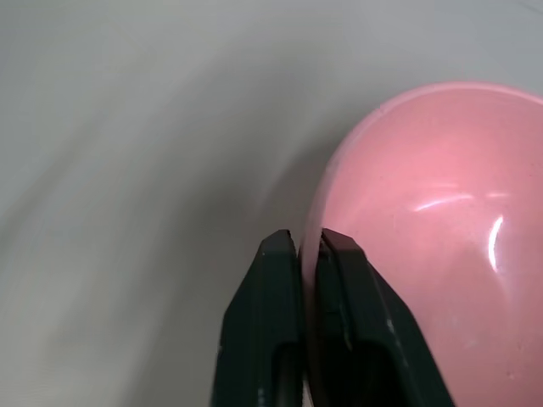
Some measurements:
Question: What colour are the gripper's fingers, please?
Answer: Black.

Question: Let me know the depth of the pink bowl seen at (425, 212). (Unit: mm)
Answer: 131 mm

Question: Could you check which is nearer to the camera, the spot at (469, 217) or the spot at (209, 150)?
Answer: the spot at (469, 217)

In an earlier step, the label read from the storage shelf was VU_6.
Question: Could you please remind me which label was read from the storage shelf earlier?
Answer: VU_6

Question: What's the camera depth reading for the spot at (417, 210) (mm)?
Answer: 130 mm

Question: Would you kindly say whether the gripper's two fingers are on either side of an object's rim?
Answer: Yes, they are.

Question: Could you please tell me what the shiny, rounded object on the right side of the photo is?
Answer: It is a bowl.

